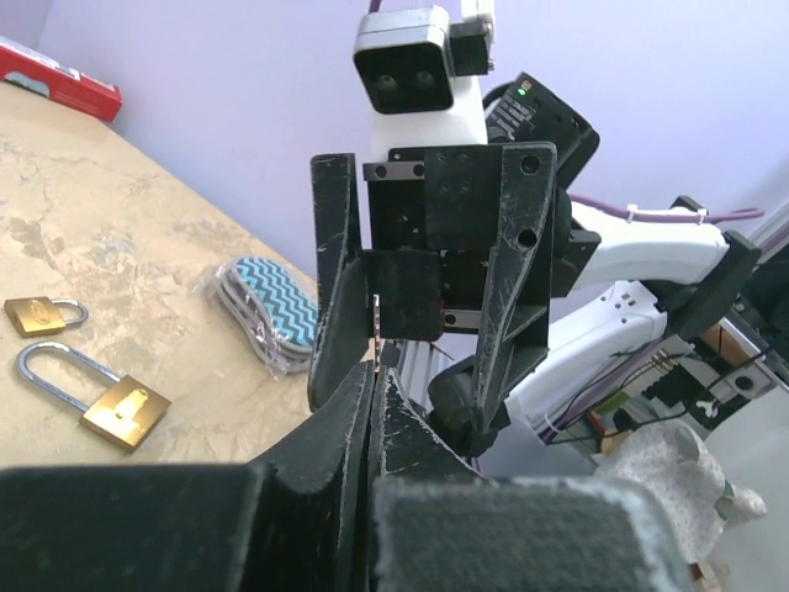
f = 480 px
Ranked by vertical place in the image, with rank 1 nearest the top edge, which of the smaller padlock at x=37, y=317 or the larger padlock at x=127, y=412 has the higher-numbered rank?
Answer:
the larger padlock
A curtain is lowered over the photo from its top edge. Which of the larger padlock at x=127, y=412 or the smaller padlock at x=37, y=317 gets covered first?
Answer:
the smaller padlock
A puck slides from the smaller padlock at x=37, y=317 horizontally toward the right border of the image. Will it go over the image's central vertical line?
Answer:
yes
